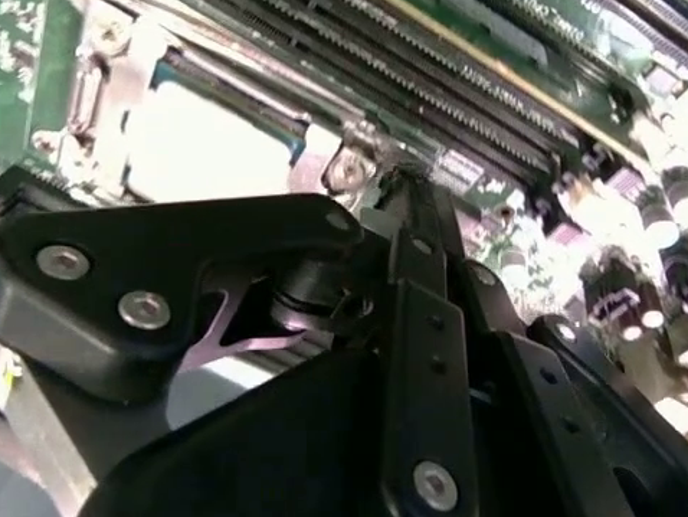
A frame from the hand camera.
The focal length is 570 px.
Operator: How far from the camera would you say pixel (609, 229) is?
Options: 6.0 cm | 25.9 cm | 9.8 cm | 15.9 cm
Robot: 15.9 cm
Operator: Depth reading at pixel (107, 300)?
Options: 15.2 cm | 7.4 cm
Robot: 7.4 cm
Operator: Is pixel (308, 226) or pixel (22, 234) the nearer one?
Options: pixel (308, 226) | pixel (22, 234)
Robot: pixel (22, 234)
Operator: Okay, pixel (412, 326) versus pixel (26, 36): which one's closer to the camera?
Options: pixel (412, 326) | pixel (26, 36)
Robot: pixel (412, 326)
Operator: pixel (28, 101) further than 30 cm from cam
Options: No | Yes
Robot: No
